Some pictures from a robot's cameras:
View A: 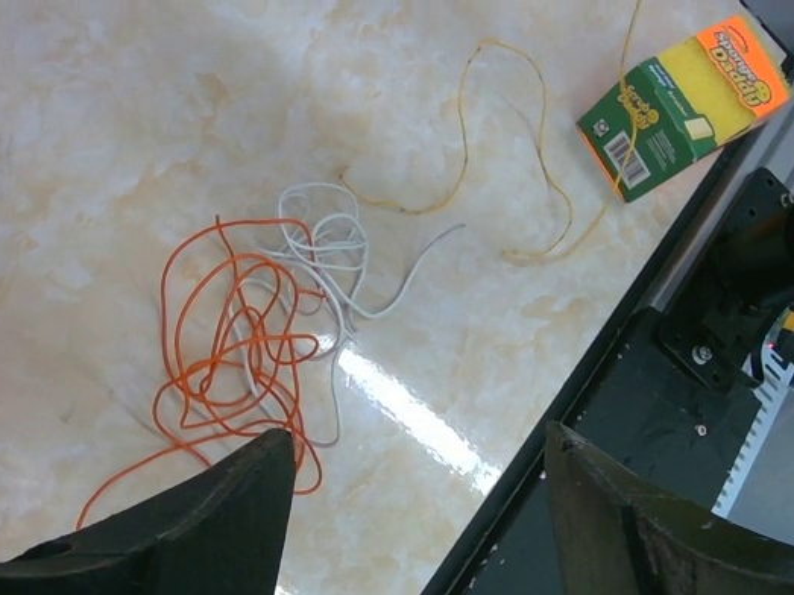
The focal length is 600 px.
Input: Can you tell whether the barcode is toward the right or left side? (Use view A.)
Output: right
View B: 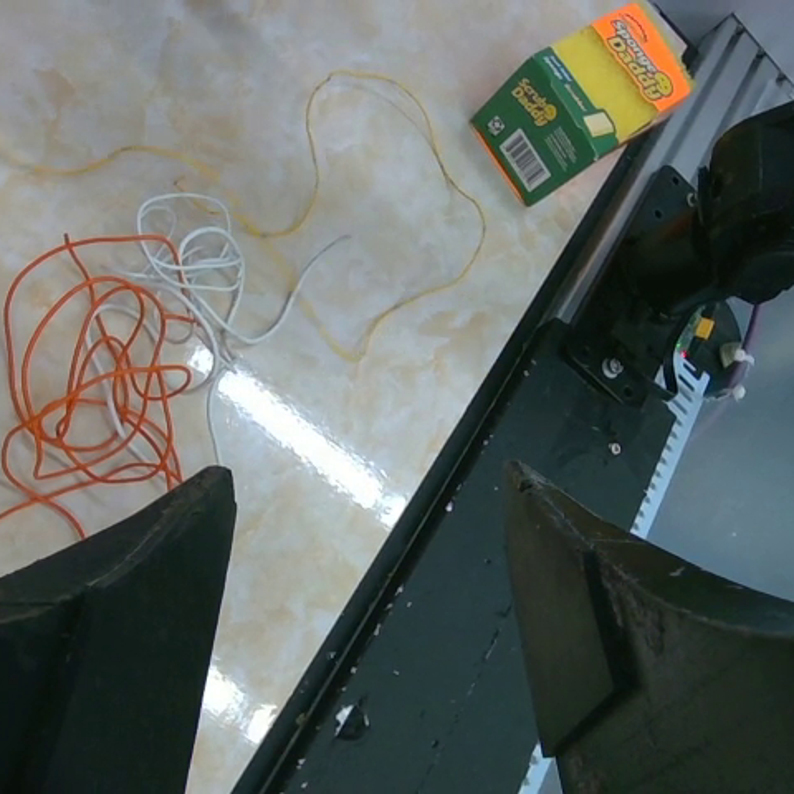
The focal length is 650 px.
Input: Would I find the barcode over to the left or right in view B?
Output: right
